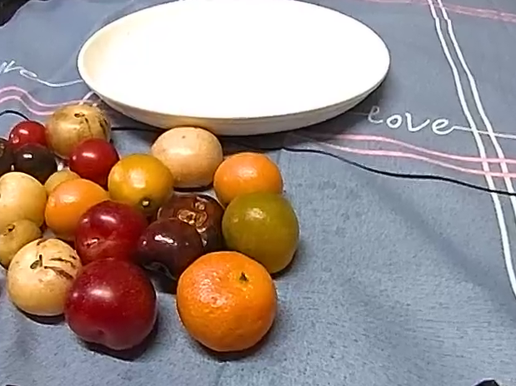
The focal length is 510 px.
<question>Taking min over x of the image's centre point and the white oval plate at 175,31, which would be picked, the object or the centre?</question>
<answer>the object</answer>
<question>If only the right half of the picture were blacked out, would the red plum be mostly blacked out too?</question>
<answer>no</answer>
